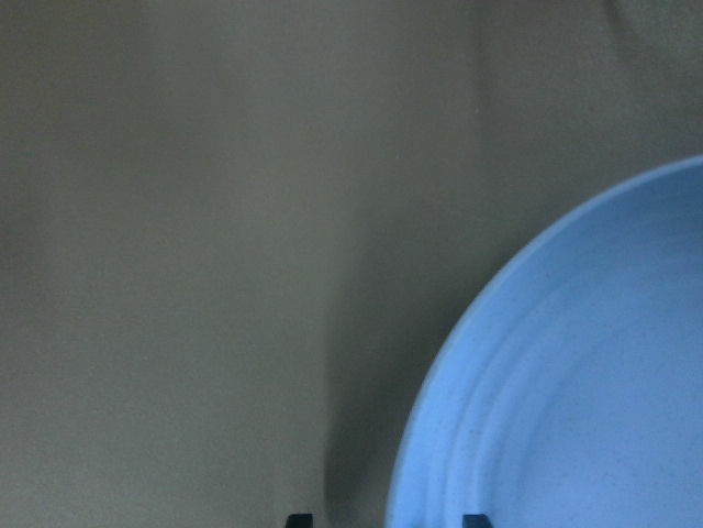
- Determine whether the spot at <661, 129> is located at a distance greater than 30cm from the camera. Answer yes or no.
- No
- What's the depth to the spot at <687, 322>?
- 17.0cm, roughly.
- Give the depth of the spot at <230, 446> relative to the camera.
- Close to 16.5cm.
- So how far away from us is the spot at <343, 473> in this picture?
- It's about 16.6cm away.
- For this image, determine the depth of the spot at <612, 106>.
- 17.1cm or so.
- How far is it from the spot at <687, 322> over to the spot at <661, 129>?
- Best guess: 6.5cm.
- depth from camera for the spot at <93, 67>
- Close to 16.4cm.
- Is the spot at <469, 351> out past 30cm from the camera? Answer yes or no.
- No
